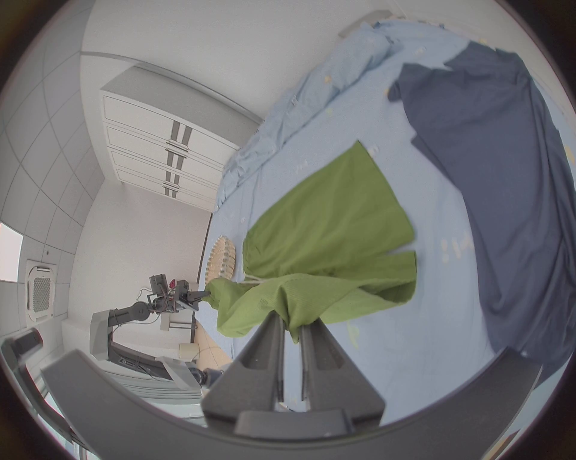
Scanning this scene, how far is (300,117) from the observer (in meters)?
0.536

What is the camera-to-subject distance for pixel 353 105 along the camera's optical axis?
1.175 ft

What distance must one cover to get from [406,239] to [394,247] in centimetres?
2.3

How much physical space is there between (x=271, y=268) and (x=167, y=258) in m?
3.308

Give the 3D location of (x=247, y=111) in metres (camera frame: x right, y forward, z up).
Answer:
(-0.421, 1.380, 1.265)

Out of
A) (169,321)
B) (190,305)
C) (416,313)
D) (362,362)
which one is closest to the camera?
(416,313)

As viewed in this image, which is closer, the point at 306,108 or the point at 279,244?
the point at 279,244

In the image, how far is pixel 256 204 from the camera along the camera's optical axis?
26.09 inches

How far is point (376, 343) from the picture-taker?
187mm

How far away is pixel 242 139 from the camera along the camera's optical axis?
133.2cm

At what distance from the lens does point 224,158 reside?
1435mm

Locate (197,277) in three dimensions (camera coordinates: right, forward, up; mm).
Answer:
(-1971, 3028, -1025)

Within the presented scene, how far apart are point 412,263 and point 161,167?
2.280 metres

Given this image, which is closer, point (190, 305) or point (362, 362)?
point (362, 362)

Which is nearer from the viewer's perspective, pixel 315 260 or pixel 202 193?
pixel 315 260

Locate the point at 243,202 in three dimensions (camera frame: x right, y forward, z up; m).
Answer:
(-0.240, 0.816, 0.151)

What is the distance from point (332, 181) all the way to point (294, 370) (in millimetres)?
442

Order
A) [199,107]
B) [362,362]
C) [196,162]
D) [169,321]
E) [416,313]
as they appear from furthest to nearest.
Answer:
[169,321] → [196,162] → [199,107] → [362,362] → [416,313]

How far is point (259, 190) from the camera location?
685mm

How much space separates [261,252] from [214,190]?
1.821 m

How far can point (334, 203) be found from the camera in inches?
12.36

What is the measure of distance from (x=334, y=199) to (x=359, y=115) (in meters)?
0.263

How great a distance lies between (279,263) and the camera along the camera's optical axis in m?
0.381
